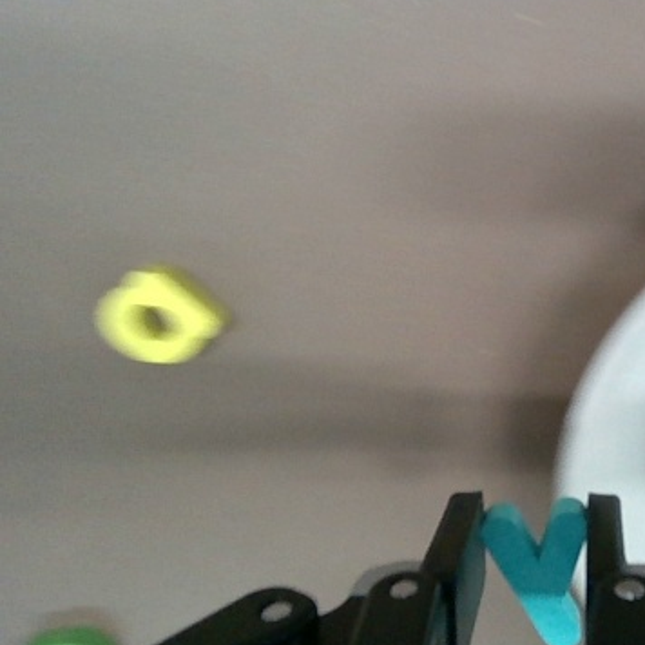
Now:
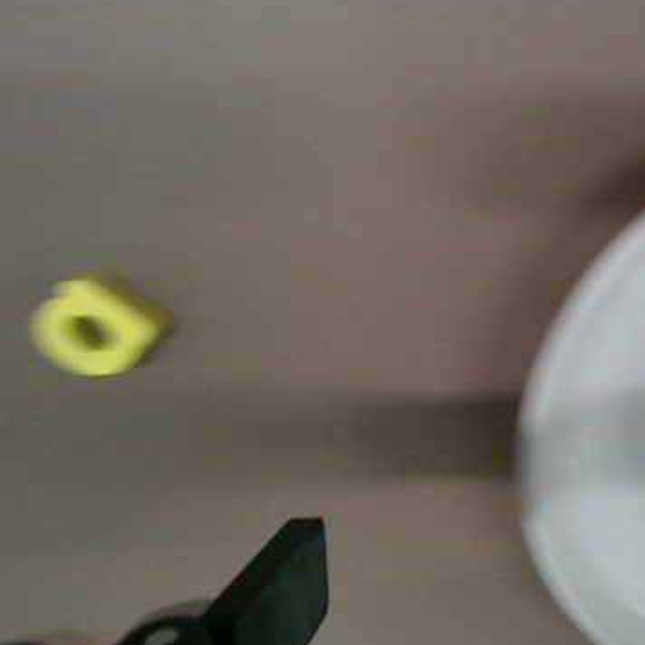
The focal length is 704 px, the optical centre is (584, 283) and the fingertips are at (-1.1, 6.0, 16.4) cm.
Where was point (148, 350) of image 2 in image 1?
[210, 342]
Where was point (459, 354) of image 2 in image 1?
[501, 361]
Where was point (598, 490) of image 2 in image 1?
[623, 485]
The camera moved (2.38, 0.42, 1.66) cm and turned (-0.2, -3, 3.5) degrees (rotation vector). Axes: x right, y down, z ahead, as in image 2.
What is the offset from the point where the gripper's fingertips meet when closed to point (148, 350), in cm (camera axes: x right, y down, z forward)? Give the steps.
Same point in image 1: (210, 342)
Lens distortion: small
With the camera's turn undone = (210, 342) rotated by (0.2, 3, -3.5) degrees = (260, 359)
Parallax in x = 260 - 148 = 112 px
Pixels from centre = 260 - 584 = -324 px
Depth = (focal length · move right - pixels from centre · move ahead) / parallax = (704 · 2.38 - (-324) · 1.66) / 112 = (1675.52 - (-537.84)) / 112 = 2213.36 / 112 = 19.8 cm
Right of the camera = (x - centre x) · depth / focal length = (148 - 584) · 19.8 / 704 = -12.3 cm
Down from the camera = (y - centre y) · depth / focal length = (350 - 283) · 19.8 / 704 = 1.9 cm
Offset = (right, down, depth) - fingertips = (-12.3, 1.9, 19.8) - (-1.1, 6.0, 16.4) = (-11.2, -4.1, 3.4) cm
Between the fingers? no
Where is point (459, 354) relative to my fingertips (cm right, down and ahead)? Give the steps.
Same point in image 1: (501, 361)
Lens distortion: small
With the camera's turn undone = (501, 361) rotated by (0.2, 3, -3.5) degrees = (543, 362)
Parallax in x = 543 - 459 = 84 px
Pixels from centre = 543 - 584 = -41 px
Depth = (focal length · move right - pixels from centre · move ahead) / parallax = (704 · 2.38 - (-41) · 1.66) / 84 = (1675.52 - (-68.06)) / 84 = 1743.58 / 84 = 20.8 cm
Right of the camera = (x - centre x) · depth / focal length = (459 - 584) · 20.8 / 704 = -3.7 cm
Down from the camera = (y - centre y) · depth / focal length = (354 - 283) · 20.8 / 704 = 2.1 cm
Offset = (right, down, depth) - fingertips = (-3.7, 2.1, 20.8) - (-1.1, 6.0, 16.4) = (-2.6, -3.9, 4.4) cm
Between the fingers? no
